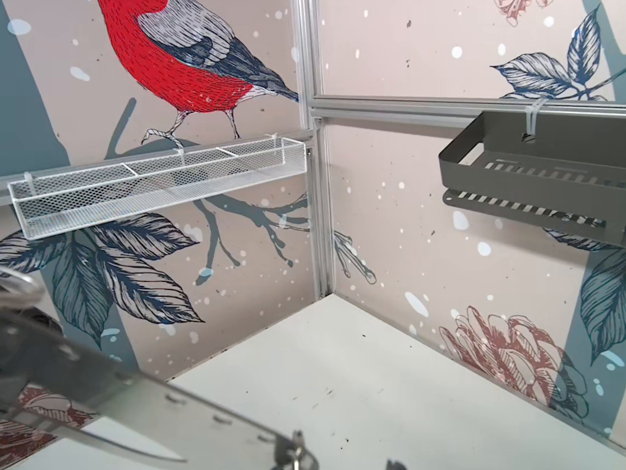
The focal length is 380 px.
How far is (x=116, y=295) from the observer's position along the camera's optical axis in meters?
0.692

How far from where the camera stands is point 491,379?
0.664m

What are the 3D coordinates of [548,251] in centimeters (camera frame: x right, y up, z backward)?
(35.6, -2.4, -54.7)

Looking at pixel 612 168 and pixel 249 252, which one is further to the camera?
pixel 249 252

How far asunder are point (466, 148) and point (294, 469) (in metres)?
0.494

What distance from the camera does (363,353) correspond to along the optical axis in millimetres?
720

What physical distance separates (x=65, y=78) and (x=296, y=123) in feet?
1.340

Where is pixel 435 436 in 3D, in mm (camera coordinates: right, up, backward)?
(185, -284, -538)

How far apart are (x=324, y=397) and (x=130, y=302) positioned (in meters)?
0.387

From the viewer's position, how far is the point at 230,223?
0.798 meters

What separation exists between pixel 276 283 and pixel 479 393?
0.493 m

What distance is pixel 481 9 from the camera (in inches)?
21.42

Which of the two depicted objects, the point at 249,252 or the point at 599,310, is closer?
the point at 599,310

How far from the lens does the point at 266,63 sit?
76.9 centimetres

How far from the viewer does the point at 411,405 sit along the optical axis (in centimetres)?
59.5

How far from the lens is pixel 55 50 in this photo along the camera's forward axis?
1.885 ft

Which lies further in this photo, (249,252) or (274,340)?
(249,252)

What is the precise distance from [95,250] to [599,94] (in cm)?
76.6

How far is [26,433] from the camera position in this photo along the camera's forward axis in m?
0.635

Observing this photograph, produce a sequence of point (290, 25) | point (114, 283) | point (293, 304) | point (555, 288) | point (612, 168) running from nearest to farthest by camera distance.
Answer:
point (612, 168)
point (555, 288)
point (114, 283)
point (290, 25)
point (293, 304)

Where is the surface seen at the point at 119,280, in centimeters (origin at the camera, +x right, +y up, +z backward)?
(-34.0, -7.8, -69.0)

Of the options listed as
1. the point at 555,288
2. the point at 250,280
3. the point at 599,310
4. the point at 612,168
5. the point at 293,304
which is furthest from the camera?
the point at 293,304

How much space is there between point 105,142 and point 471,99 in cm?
56.4
